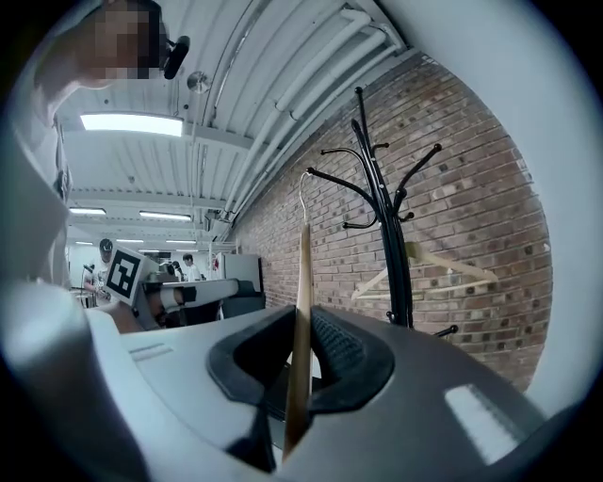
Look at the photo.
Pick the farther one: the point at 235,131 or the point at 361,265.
The point at 235,131, I'd say.
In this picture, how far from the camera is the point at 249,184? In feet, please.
About 6.2 feet.
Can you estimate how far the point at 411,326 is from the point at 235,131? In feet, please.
Just about 7.2 feet.
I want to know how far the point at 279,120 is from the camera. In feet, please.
Close to 4.4 feet.
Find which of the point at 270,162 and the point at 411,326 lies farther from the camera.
The point at 270,162 is deeper.
